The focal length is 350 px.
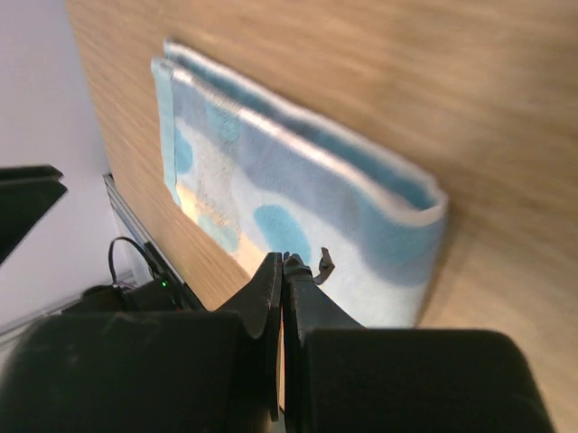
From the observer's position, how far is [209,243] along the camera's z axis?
1.226ft

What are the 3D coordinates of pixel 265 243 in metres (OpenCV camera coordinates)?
(-0.017, 0.018, 0.237)

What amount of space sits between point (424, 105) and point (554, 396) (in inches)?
4.82

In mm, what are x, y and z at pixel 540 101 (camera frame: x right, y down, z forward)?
(74, -34, 104)

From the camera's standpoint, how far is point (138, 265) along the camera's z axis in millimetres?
761

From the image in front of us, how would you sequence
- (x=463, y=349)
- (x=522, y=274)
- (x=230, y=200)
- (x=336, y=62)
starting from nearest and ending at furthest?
(x=463, y=349), (x=522, y=274), (x=336, y=62), (x=230, y=200)

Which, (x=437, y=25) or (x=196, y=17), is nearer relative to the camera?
(x=437, y=25)

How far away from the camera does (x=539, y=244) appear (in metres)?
0.12

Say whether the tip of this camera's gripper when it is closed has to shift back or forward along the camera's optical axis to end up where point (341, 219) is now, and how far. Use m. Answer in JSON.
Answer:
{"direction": "forward", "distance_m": 0.021}

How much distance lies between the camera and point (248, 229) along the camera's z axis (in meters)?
0.25

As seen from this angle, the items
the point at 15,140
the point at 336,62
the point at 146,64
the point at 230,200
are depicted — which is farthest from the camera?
the point at 15,140

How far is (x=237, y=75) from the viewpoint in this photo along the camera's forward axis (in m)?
0.22

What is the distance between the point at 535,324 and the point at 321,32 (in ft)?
0.48

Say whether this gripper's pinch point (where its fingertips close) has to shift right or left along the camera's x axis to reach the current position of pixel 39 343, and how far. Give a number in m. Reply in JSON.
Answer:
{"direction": "left", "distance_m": 0.021}

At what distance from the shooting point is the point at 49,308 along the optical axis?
79.6cm

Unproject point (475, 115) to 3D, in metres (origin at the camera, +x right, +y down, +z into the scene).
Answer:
(0.063, -0.034, 0.119)

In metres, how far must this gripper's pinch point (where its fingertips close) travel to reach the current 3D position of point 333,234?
0.04

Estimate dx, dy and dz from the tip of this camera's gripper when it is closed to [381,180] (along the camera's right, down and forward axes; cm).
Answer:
(4.3, -3.4, 0.7)

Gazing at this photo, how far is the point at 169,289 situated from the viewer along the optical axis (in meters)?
0.54

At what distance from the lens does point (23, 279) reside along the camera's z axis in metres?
0.72

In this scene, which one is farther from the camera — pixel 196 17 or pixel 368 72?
pixel 196 17

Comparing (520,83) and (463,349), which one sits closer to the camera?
(463,349)

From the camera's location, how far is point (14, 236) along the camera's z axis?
0.23 m

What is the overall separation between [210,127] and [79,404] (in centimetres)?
22.4

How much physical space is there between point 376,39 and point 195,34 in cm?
15.3

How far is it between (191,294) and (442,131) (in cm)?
45.0

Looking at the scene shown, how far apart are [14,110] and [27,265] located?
1.068 feet
